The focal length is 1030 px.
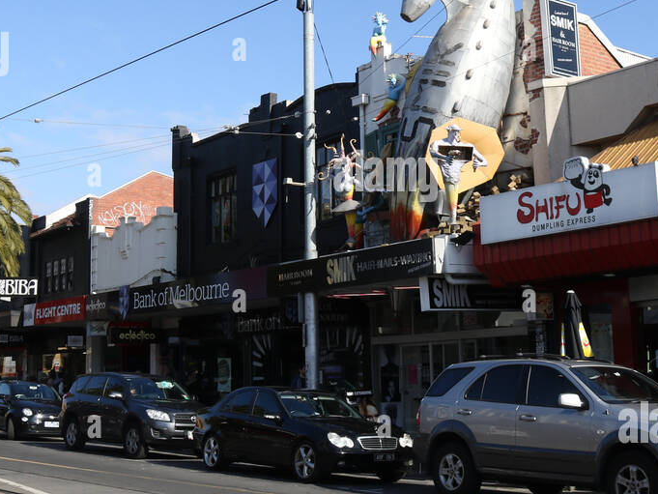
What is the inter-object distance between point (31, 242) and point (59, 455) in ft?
77.3

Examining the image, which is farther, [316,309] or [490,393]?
[316,309]

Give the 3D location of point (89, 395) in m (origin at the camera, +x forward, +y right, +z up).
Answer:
(22.70, -5.18, -3.22)

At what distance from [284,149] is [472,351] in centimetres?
888

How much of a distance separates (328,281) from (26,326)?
66.5 ft

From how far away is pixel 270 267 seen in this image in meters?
24.2

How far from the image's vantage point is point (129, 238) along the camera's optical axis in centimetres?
3606

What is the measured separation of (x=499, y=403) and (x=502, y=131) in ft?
34.9

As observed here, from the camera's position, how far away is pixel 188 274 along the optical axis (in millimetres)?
32762

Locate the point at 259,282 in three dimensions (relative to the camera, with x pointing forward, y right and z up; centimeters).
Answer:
(2541, -170, -87)

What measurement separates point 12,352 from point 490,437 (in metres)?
37.2

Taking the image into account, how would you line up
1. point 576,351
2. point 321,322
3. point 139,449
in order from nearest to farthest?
1. point 576,351
2. point 139,449
3. point 321,322

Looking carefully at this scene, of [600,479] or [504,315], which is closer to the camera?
[600,479]

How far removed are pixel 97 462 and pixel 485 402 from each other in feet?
31.4

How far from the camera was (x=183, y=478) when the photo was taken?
16895 mm

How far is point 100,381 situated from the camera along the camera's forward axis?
22.8 m

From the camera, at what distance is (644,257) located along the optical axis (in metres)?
17.3

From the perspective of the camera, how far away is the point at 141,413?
21048 millimetres

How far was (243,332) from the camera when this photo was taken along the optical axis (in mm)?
30443

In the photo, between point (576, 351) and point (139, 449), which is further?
point (139, 449)

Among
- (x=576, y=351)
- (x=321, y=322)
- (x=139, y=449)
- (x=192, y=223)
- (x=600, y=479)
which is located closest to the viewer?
(x=600, y=479)

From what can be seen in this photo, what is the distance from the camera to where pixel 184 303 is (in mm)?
28718

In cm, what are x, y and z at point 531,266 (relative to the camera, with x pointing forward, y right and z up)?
(1919, 382, -36)
